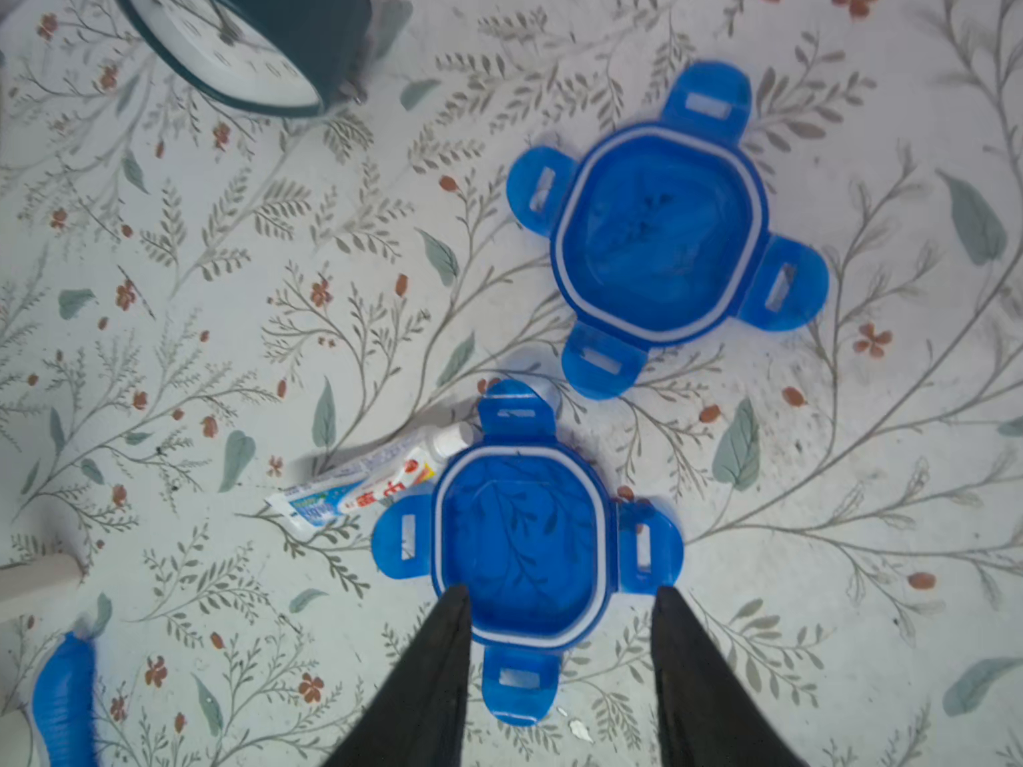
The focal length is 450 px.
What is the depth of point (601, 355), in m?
0.190
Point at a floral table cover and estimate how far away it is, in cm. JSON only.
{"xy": [221, 293], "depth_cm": 25.2}
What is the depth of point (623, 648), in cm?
18.7
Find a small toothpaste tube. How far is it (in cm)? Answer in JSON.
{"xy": [408, 462], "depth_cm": 19.6}
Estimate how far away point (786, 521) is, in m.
0.174
